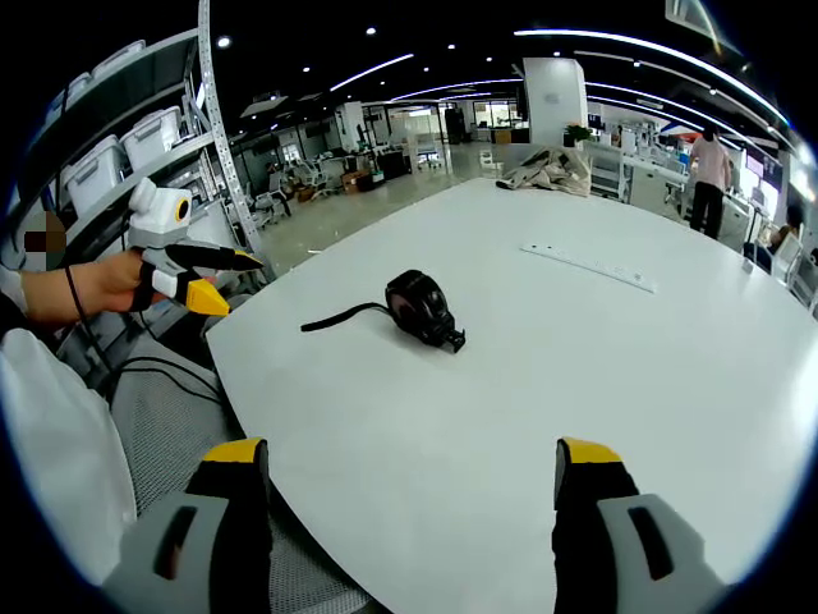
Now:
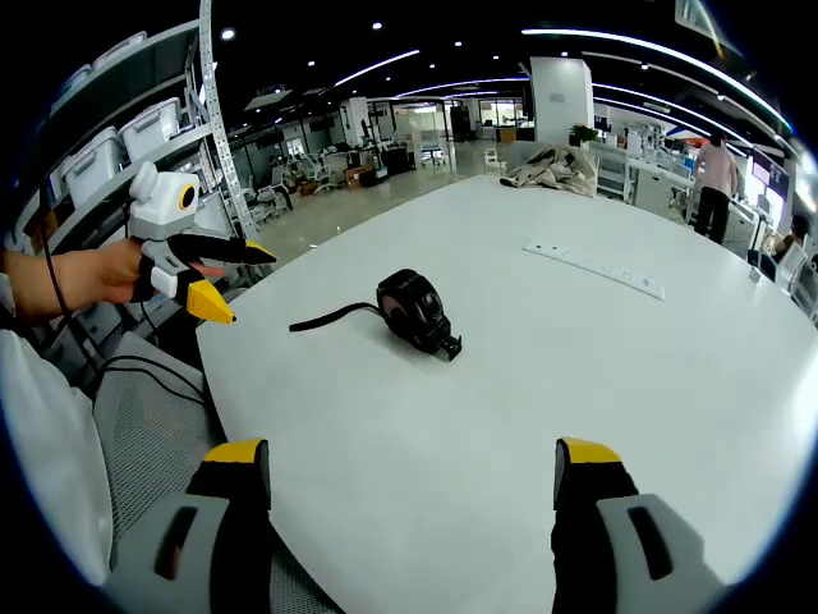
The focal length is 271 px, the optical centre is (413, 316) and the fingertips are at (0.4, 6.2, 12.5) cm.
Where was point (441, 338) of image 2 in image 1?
[446, 332]
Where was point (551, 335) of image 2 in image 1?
[548, 329]
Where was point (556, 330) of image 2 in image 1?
[553, 324]
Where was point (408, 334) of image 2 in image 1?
[415, 330]
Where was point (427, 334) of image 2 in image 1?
[433, 329]
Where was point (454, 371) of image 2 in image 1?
[459, 365]
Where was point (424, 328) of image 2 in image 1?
[431, 322]
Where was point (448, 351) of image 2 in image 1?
[453, 344]
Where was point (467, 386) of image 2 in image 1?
[470, 383]
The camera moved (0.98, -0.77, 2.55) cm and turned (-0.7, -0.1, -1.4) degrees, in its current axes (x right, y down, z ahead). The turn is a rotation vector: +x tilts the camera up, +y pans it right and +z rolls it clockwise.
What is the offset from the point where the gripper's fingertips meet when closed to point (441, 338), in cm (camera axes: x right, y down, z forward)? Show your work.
In image 1: (446, 332)
Lens distortion: small
Without the rotation = (446, 332) rotated by (0.7, 0.1, 1.4) degrees = (446, 329)
Shift in y = 329 − 338 = -9 px, too small to triangulate
Depth by eye ≈ 31.8 cm
Right of the camera = (x − centre x) × depth / focal length = (441 − 413) × 31.8 / 271 = 3.3 cm
Down from the camera = (y − centre y) × depth / focal length = (338 − 316) × 31.8 / 271 = 2.6 cm
Offset = (right, down, depth) − fingertips = (3.3, 2.6, 31.8) − (0.4, 6.2, 12.5) = (2.9, -3.6, 19.3) cm
Is that point where the fingertips would close? no
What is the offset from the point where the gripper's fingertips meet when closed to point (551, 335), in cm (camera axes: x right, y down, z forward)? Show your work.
In image 1: (548, 329)
Lens distortion: small
Without the rotation = (548, 329) rotated by (0.7, 0.1, 1.4) degrees = (548, 329)
Shift in y = 329 − 335 = -6 px, too small to triangulate
Depth by eye ≈ 31.4 cm
Right of the camera ≈ 17.6 cm
Down from the camera ≈ 2.5 cm
Offset = (right, down, depth) − fingertips = (17.6, 2.5, 31.4) − (0.4, 6.2, 12.5) = (17.2, -3.7, 18.9) cm
Is that point where the fingertips would close? no
